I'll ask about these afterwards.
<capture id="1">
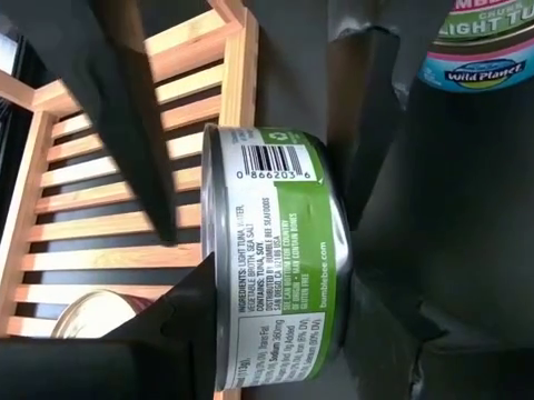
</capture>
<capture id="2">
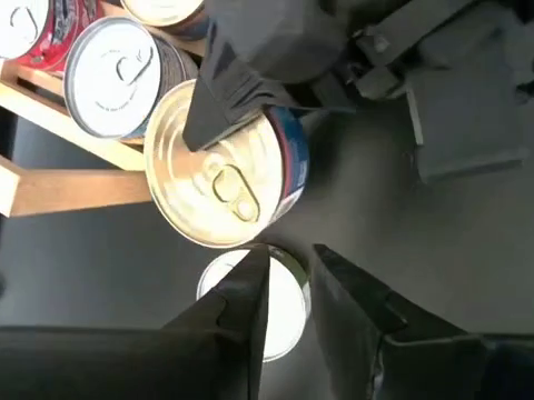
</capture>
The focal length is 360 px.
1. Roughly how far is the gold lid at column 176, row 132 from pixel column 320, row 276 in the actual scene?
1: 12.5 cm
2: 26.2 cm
1
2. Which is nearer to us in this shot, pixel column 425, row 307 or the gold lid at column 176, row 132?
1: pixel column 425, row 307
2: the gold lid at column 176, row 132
2
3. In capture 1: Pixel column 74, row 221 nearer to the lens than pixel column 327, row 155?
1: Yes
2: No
2
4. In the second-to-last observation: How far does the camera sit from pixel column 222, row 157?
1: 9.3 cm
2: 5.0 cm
1
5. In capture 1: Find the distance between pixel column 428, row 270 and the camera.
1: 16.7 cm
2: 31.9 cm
1
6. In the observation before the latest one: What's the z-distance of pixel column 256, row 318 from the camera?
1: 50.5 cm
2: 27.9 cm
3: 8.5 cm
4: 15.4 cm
3
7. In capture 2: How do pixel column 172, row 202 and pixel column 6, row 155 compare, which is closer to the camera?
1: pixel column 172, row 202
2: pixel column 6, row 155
1
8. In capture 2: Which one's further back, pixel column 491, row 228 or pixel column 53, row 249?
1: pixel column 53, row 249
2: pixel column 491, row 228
1
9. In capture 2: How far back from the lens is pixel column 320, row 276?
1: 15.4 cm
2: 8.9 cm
2
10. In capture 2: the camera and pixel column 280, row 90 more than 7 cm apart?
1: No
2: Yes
2
